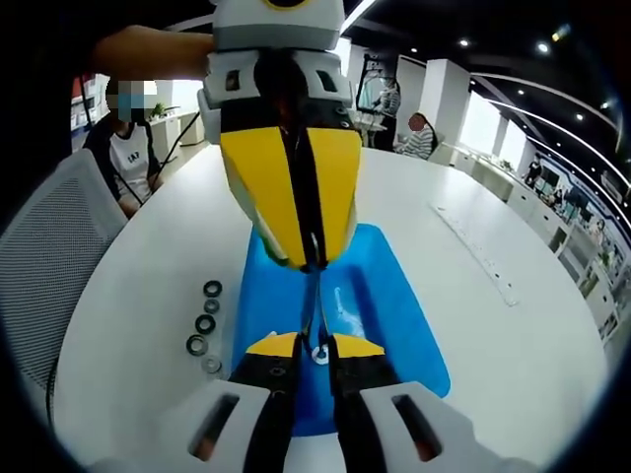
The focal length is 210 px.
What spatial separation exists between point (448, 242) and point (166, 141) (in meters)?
3.469

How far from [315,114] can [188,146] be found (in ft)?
14.283

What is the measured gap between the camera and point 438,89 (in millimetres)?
2627

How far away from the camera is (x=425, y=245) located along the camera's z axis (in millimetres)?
282

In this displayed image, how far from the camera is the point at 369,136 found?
82.75 inches

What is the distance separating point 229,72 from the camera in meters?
0.071

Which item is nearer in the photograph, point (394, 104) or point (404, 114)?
point (394, 104)

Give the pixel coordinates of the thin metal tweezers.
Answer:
(313, 306)

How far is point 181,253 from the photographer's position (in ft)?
0.684

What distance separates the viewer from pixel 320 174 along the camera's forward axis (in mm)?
64

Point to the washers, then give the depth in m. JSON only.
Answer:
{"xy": [205, 323], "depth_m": 0.150}

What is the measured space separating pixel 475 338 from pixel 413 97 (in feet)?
15.067

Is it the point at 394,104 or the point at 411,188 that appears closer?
the point at 411,188

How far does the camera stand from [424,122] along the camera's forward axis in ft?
5.772

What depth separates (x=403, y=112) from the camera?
3355 mm

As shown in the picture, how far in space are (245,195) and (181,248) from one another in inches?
8.25

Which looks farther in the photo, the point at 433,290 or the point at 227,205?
the point at 227,205

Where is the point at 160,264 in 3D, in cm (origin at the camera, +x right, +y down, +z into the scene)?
(-17.9, 2.7, 18.9)

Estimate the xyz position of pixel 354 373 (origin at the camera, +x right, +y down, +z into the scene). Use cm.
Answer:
(1.5, 5.3, 7.0)

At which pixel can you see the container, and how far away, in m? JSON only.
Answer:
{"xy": [389, 297], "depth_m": 0.163}
